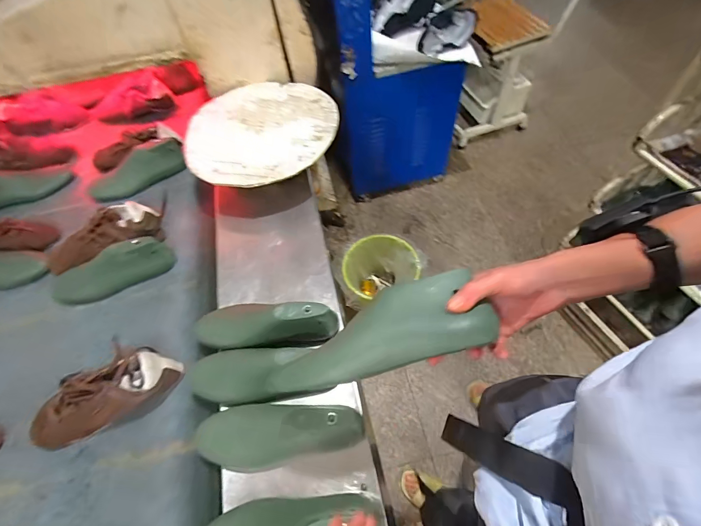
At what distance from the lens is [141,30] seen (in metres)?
0.81

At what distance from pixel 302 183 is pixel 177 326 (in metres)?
0.43

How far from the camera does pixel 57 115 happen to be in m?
1.09

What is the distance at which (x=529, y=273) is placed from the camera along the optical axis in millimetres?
351

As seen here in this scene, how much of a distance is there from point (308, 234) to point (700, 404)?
27.04 inches

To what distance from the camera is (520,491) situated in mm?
299

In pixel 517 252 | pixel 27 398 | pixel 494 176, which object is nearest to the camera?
pixel 27 398

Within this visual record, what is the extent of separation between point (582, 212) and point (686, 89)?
81.3cm

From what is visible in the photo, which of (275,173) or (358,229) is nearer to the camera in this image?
(275,173)

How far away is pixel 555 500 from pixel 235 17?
1.00 m

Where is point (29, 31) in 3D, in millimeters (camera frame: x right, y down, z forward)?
(-677, -489, 727)

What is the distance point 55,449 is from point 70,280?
31.4 cm

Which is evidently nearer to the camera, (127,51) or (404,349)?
(404,349)

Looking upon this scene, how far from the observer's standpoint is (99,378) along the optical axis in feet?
1.95

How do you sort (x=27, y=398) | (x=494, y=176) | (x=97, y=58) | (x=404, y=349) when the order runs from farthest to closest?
(x=494, y=176)
(x=97, y=58)
(x=27, y=398)
(x=404, y=349)

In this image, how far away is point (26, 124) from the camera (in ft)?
3.51

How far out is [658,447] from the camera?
17.8 centimetres

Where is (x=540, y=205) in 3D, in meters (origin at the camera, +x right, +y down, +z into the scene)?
(0.855, -0.259, 1.551)

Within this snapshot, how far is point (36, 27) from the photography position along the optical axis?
2.369 ft

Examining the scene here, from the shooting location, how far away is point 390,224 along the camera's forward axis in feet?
5.30

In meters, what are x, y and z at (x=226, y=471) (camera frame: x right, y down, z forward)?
(-0.195, 0.328, 0.542)

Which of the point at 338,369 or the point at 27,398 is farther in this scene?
the point at 27,398

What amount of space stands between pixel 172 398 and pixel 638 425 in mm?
666
